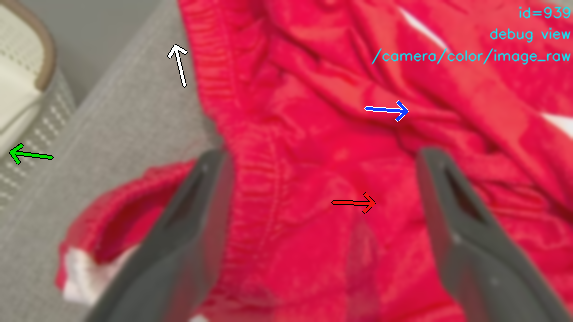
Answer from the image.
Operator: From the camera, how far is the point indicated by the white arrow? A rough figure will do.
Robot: Estimated at 223 mm.
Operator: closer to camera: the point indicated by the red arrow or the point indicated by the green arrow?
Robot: The point indicated by the red arrow, by the look of it.
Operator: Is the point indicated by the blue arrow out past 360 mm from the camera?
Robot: No
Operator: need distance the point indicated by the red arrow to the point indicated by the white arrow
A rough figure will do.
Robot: Just about 124 mm.
